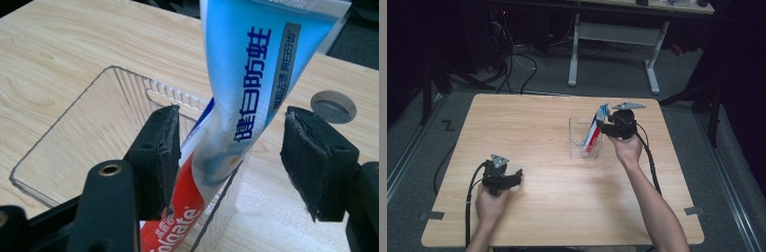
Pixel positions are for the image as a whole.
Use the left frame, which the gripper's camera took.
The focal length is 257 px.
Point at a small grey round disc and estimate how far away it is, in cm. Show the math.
Location: (333, 106)
Edges: (316, 93), (351, 119)
Size in the image = √((351 - 316)² + (119 - 93)²) = 44 px
Physical size ≈ 4.9 cm
Distance = focal length · physical size / size in the image = 257 · 4.9 / 44 = 28.6 cm
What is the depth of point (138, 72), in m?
0.343
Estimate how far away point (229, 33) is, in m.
0.085
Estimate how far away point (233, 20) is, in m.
0.083
